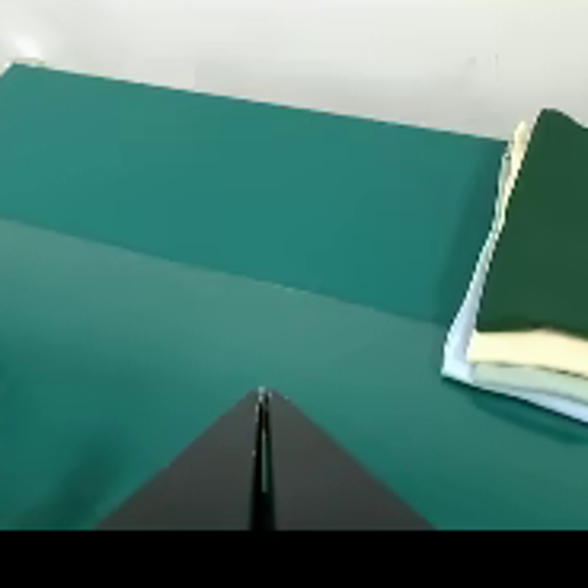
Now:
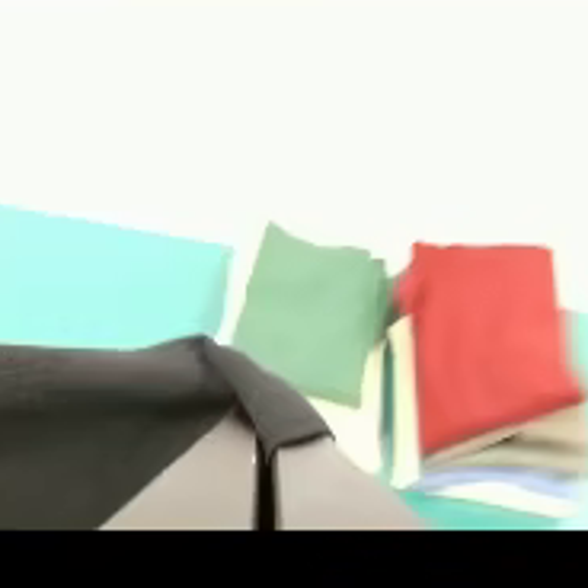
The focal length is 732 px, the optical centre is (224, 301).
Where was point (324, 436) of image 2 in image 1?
on the gripper
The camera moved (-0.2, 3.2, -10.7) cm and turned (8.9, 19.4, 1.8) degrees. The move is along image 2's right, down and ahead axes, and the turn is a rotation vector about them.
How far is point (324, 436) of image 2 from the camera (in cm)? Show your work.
Match in image 1: it moves with the camera, so can't triangulate
Estimated depth ≈ 14.2 cm
